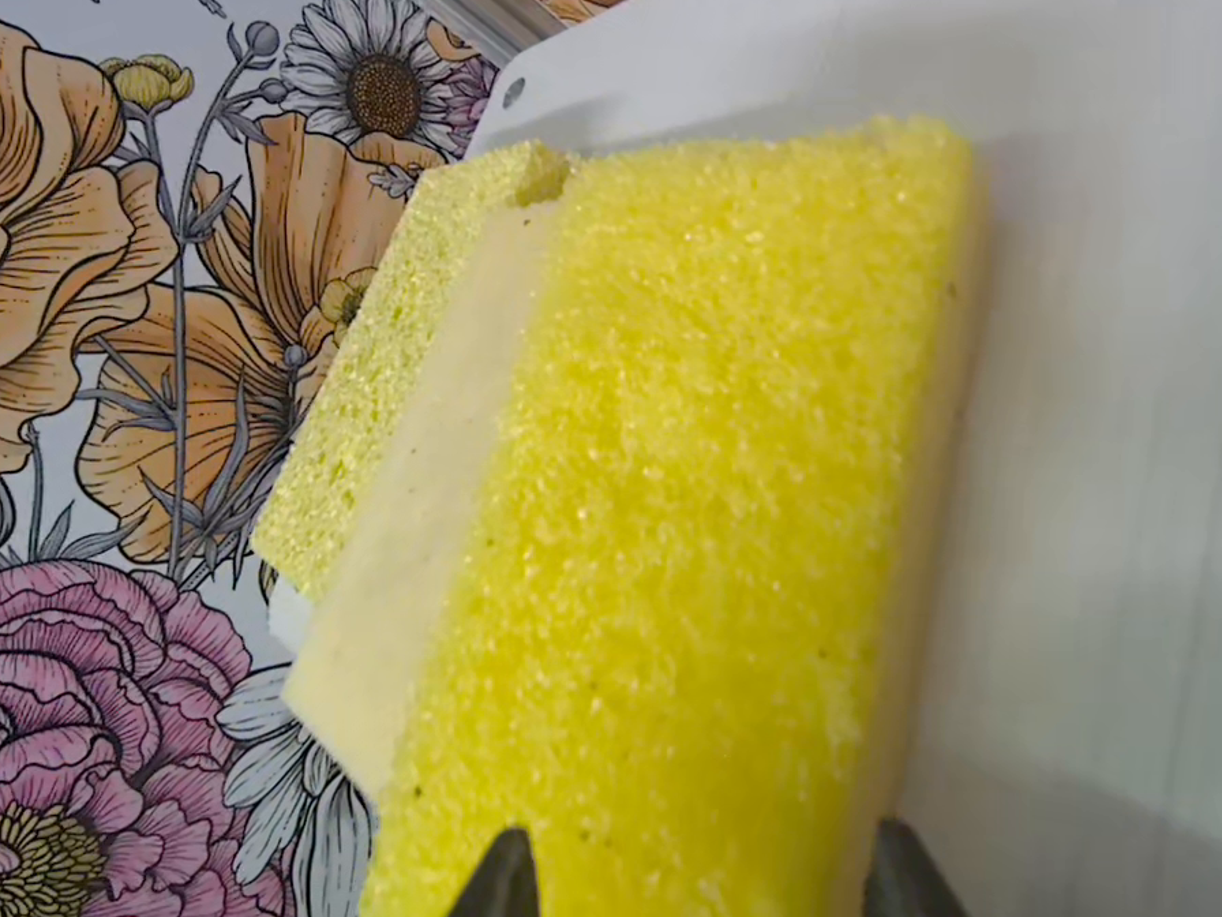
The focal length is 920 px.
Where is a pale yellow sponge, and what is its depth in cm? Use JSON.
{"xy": [337, 452], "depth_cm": 25.3}
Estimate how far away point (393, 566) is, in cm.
20.1
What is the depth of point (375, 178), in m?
0.643
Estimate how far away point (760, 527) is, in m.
0.124
